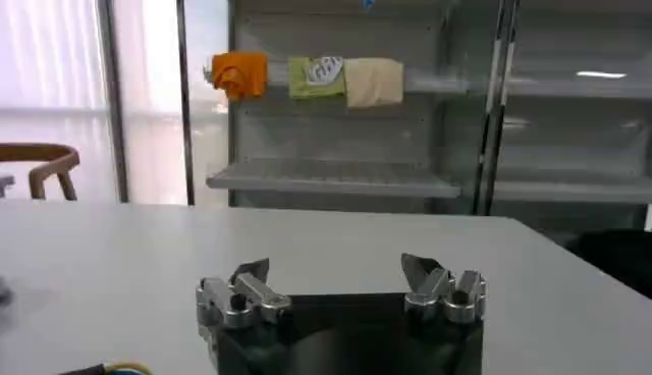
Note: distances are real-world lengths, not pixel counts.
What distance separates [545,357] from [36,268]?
0.55 metres

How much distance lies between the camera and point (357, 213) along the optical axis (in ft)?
2.15

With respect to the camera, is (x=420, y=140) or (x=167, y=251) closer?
(x=167, y=251)

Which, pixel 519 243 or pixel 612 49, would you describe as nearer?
pixel 519 243

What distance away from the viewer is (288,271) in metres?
0.42

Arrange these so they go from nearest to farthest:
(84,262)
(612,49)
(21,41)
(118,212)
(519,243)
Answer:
(84,262), (519,243), (118,212), (612,49), (21,41)

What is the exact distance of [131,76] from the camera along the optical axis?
1.72 metres

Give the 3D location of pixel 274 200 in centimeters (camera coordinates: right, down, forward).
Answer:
(-25.6, 2.8, 156.4)

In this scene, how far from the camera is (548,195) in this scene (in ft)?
3.92

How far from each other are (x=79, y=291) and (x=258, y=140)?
1.24 meters

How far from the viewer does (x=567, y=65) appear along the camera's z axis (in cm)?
144.2

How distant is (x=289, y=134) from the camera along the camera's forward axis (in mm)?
1529

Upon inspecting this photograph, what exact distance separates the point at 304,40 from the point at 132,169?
3.821ft

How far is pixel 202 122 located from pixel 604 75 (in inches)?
70.16

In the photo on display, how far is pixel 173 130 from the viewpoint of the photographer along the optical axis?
176.2 centimetres

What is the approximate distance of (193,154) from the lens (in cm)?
109.5

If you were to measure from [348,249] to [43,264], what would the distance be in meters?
0.39

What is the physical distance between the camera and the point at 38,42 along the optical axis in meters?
1.72

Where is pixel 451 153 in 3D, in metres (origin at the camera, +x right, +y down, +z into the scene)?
(0.491, -0.164, 1.359)

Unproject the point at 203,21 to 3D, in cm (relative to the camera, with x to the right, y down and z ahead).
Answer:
(-61.2, -83.0, 161.6)

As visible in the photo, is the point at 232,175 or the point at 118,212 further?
the point at 232,175

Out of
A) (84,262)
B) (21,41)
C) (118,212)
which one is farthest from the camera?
(21,41)

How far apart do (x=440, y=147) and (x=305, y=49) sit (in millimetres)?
732
